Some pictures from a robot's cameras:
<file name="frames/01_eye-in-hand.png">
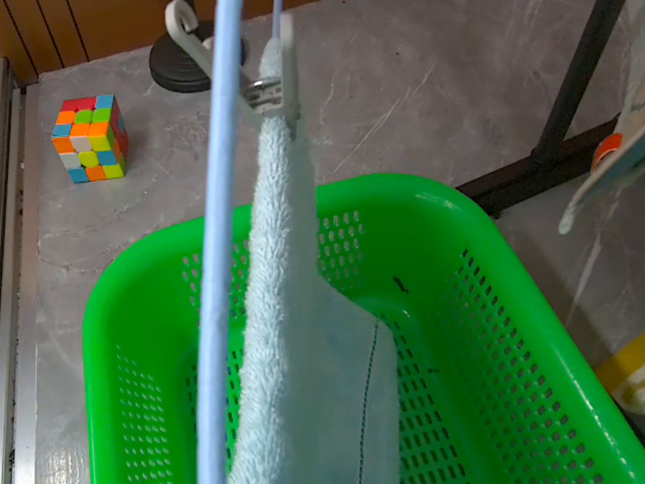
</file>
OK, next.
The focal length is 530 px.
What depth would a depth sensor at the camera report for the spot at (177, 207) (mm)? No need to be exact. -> 498 millimetres
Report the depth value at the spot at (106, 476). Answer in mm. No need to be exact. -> 255 millimetres
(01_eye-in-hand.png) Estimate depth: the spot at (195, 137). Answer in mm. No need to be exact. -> 555 millimetres
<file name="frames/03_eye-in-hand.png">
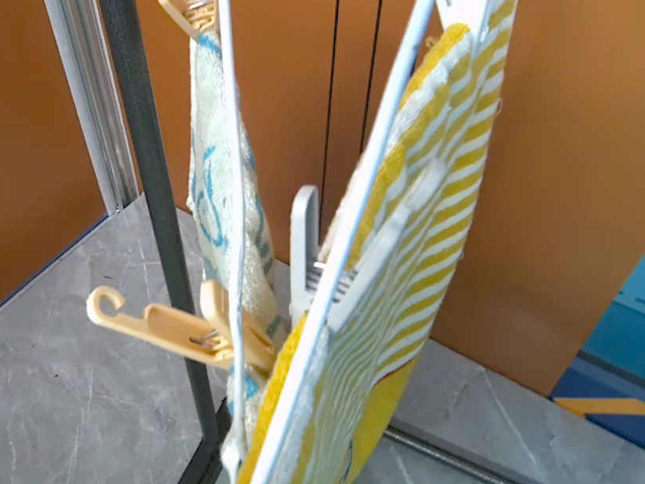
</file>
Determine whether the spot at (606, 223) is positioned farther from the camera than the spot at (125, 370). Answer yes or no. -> no
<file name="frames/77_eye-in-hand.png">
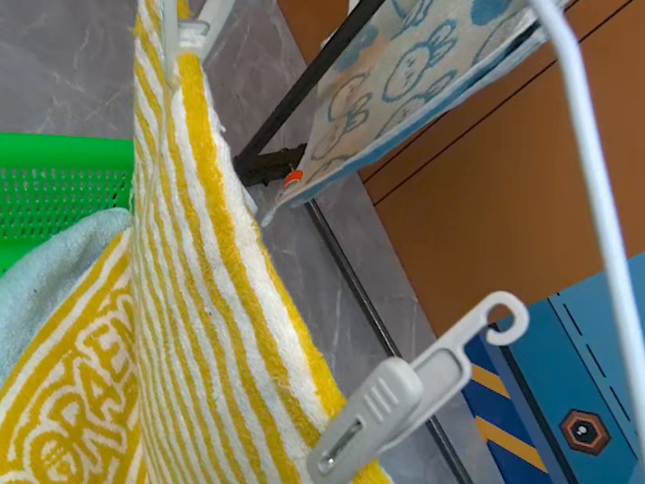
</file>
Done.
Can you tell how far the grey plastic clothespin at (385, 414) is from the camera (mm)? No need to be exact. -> 156 millimetres
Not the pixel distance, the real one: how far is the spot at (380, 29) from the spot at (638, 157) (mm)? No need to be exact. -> 289 millimetres
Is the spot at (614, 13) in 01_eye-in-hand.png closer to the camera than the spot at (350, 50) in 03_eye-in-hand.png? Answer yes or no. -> yes
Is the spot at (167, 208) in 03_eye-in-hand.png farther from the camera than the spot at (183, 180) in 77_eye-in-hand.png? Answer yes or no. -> yes
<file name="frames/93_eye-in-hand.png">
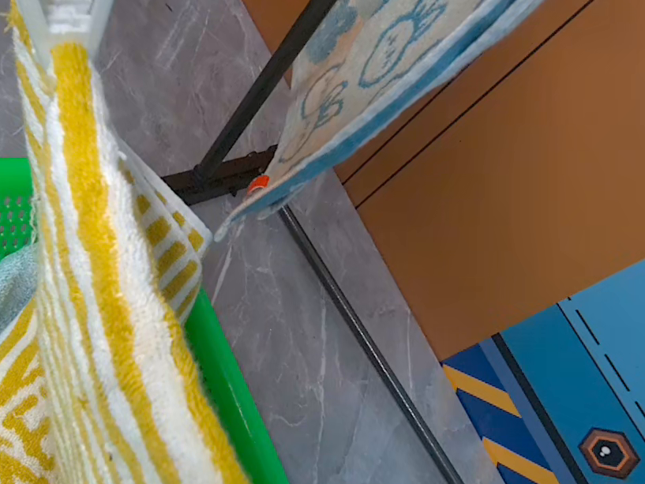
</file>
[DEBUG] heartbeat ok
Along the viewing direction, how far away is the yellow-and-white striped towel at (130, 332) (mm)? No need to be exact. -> 108 millimetres
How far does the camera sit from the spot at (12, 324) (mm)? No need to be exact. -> 296 millimetres
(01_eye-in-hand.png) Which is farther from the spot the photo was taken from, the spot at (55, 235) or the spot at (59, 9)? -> the spot at (59, 9)
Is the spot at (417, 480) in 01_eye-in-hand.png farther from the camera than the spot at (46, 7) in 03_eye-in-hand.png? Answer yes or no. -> no
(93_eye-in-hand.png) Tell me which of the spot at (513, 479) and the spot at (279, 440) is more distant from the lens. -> the spot at (513, 479)
